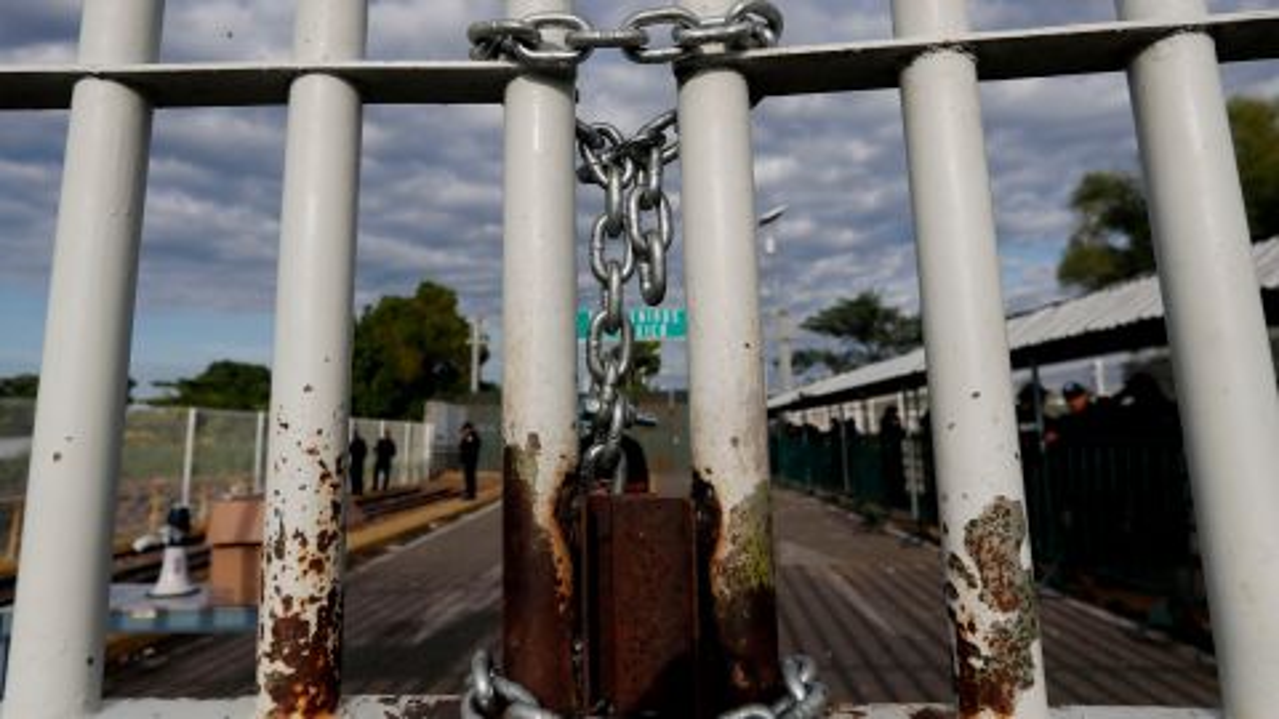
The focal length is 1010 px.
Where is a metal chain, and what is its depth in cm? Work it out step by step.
Location: (614, 272)
Endpoints: (614, 491), (635, 131)
Size in the image = √((635 - 614)² + (491 - 131)²) = 361 px
Real size ≈ 26.0 cm
Distance from the camera = focal length × real size / size in the image = 1010 × 26.0 / 361 = 72.7 cm
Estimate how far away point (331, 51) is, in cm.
73.8
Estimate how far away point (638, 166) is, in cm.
74.0
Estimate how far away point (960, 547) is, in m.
0.71
